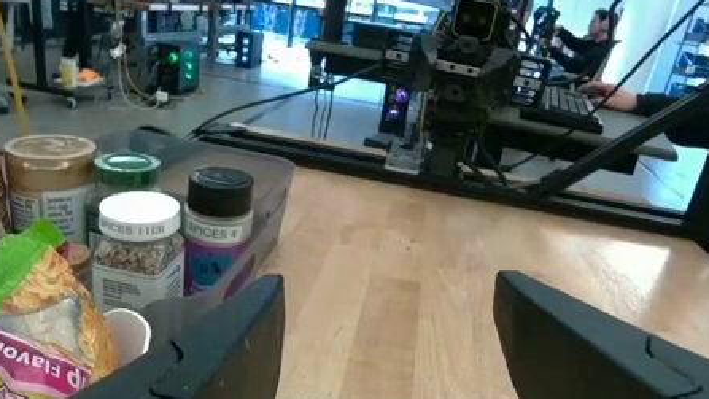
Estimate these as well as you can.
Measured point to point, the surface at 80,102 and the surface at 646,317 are 4334 millimetres apart.
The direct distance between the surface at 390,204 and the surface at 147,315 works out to 441 millimetres.
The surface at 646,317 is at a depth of 496 millimetres.
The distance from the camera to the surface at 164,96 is 4405 millimetres.
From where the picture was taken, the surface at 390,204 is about 679 millimetres away.
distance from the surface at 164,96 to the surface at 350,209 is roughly 4208 millimetres
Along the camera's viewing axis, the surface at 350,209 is 641 millimetres out.
